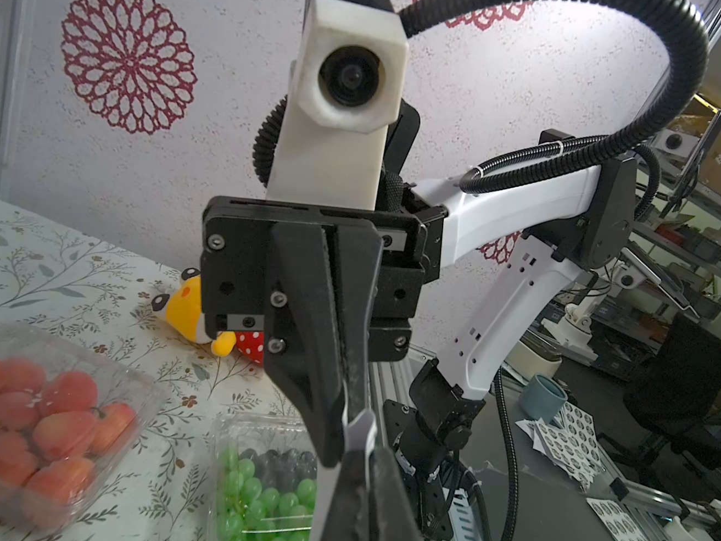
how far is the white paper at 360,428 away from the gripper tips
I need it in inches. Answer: 0.4 inches
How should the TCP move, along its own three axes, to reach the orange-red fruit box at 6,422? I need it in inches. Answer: 11.4 inches left, 5.9 inches down and 5.5 inches forward
